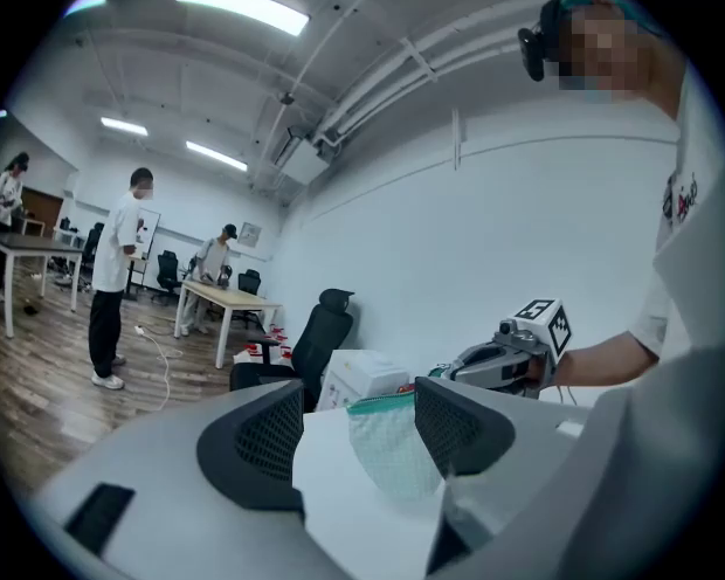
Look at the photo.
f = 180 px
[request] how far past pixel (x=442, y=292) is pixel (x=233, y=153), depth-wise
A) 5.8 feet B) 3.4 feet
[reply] A)
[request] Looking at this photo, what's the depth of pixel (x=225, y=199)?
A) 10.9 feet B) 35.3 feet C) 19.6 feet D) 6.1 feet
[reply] A)
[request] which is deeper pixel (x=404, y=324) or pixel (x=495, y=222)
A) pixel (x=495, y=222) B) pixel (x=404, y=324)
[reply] B)
